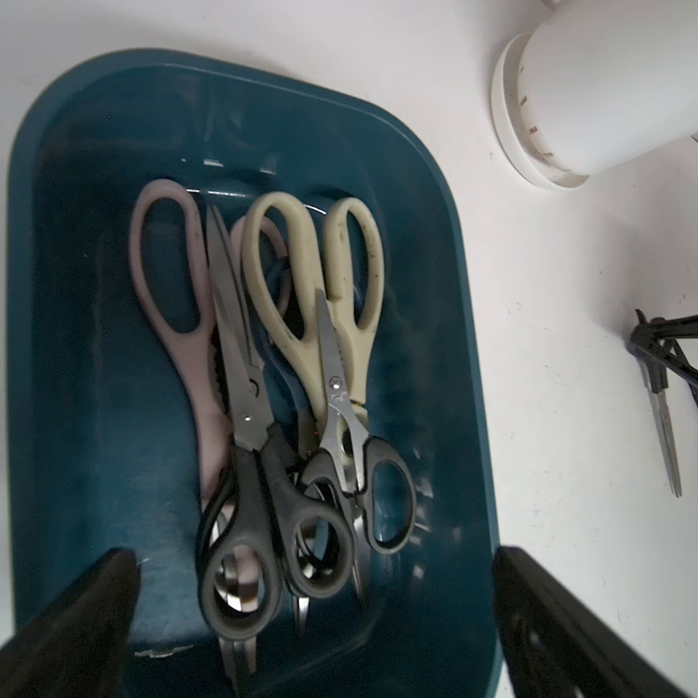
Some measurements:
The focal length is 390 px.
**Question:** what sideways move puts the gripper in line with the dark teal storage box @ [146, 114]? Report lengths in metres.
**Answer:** left 0.060

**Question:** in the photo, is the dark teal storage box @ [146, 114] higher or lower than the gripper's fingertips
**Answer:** higher

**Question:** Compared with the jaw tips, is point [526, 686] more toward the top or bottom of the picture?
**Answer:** bottom

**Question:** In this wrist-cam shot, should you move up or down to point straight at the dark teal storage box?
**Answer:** up

